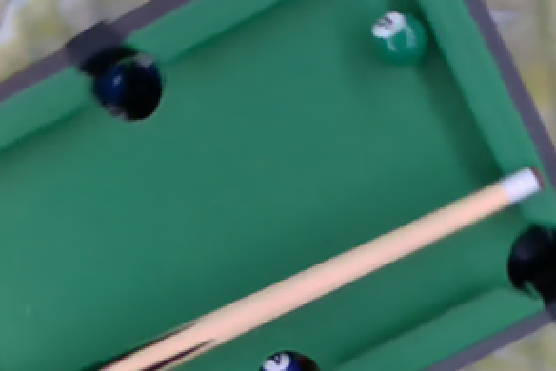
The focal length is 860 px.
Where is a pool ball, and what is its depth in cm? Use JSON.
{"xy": [398, 33], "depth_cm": 40.5}
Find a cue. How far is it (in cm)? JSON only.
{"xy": [250, 312], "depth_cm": 42.0}
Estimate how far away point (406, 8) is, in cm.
42.7
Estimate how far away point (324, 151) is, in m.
0.44
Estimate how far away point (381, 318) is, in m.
0.45
